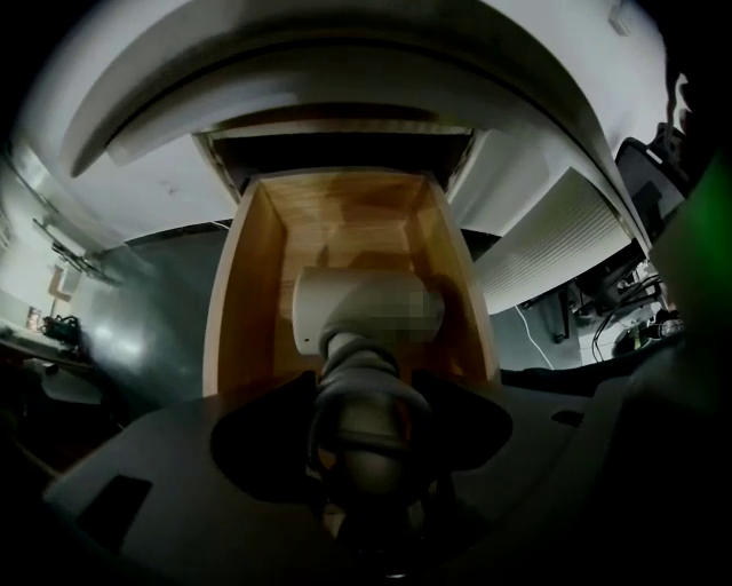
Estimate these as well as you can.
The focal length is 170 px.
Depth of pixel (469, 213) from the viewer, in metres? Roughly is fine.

0.82 m

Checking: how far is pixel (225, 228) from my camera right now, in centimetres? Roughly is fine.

84 cm

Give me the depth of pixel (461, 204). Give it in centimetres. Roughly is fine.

76 cm

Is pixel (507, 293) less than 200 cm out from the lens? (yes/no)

yes

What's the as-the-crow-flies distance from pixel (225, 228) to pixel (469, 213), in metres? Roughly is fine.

1.42 m

